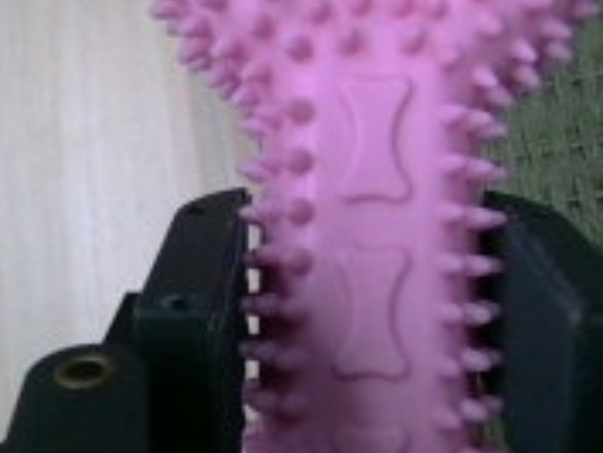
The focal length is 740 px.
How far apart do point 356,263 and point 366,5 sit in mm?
28

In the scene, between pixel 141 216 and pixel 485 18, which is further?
pixel 141 216

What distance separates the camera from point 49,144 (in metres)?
0.323

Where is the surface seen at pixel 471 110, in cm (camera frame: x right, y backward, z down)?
(1.8, -7.9, -1.2)

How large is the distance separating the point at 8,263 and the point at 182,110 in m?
0.099

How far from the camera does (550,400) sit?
0.074m

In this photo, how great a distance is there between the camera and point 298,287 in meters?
0.079

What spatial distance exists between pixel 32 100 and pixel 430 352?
0.294m

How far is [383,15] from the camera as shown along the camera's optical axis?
0.263 ft

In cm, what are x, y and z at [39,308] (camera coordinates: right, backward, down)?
(-10.9, -30.8, 3.4)

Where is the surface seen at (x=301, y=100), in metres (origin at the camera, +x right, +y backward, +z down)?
(0.000, -0.079, -0.014)

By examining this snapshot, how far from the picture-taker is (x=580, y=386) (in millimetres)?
69

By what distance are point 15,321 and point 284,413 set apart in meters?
0.260

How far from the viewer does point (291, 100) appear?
0.079 meters

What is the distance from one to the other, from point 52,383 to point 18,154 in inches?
11.20

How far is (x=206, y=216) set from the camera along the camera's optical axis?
3.52 inches

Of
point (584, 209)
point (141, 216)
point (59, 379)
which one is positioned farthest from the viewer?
point (141, 216)

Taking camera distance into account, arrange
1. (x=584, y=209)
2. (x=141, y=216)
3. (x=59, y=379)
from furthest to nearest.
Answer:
1. (x=141, y=216)
2. (x=584, y=209)
3. (x=59, y=379)

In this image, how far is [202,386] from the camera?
0.225 feet

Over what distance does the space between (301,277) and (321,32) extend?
1.05 inches

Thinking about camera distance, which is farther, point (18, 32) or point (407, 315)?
point (18, 32)

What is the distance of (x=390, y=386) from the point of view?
0.249 ft
